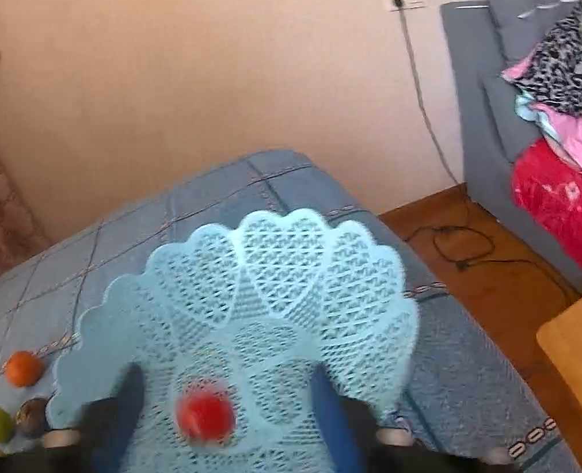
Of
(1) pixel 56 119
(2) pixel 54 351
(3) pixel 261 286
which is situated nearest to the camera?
(3) pixel 261 286

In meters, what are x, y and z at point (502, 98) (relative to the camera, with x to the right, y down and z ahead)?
(0.791, -0.520, 1.058)

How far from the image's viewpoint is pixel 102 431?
2.66 inches

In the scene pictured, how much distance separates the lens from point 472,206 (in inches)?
59.01

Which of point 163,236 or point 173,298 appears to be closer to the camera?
point 173,298

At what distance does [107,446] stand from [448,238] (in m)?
1.485

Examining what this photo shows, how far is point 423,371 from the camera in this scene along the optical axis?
0.613 ft

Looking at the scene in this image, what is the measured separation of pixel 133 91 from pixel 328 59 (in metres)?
0.651

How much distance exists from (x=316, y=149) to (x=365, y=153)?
20.6 centimetres

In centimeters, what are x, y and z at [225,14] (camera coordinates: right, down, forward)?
(-16.8, -71.1, 95.0)

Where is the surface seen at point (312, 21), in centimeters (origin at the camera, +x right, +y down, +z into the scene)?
(10.3, -72.2, 103.3)

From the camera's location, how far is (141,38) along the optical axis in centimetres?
90.7

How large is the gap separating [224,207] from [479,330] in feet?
0.977

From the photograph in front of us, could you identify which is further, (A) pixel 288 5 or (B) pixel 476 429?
(A) pixel 288 5

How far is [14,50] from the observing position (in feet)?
2.509

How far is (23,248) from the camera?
1008mm

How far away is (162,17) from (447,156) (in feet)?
4.023

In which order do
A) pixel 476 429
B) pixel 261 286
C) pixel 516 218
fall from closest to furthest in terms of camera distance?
pixel 476 429 < pixel 261 286 < pixel 516 218

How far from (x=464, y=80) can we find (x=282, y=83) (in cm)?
73.6

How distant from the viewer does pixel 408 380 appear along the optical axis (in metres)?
0.185

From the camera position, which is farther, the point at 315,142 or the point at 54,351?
the point at 315,142

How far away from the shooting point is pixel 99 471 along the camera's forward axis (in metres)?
0.058

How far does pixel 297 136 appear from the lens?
1.215 meters
